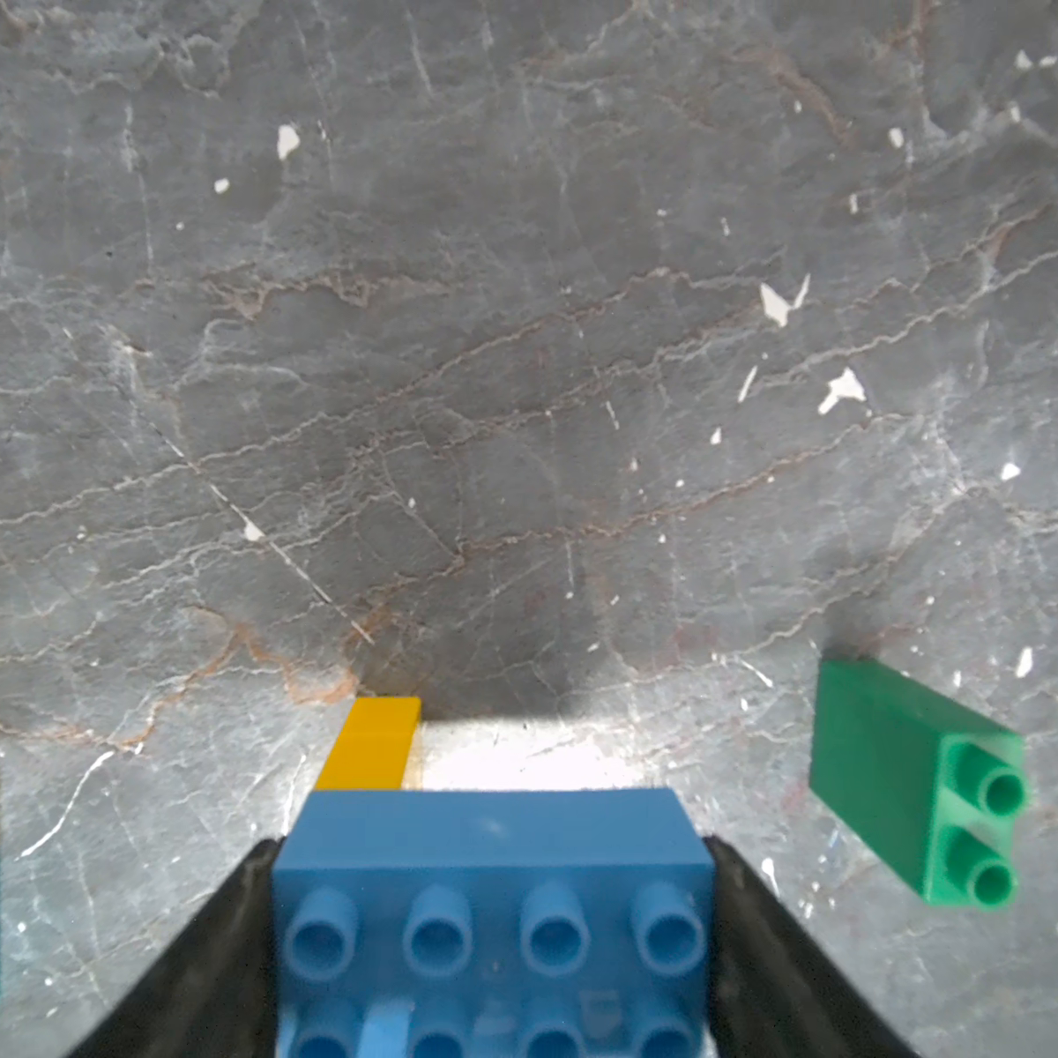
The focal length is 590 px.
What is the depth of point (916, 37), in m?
0.13
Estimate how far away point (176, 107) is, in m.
0.12
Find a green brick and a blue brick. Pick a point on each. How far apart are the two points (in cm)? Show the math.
Green brick: pixel (920, 780), depth ≈ 11.2 cm
Blue brick: pixel (496, 923), depth ≈ 8.4 cm
Gap across the image ≈ 8.0 cm
Depth gap = 11.2 - 8.4 = 2.8 cm
Distance = √(gap across the image² + depth gap²) = √(8.0² + 2.8²) = 8.5 cm
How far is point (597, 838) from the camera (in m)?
0.09
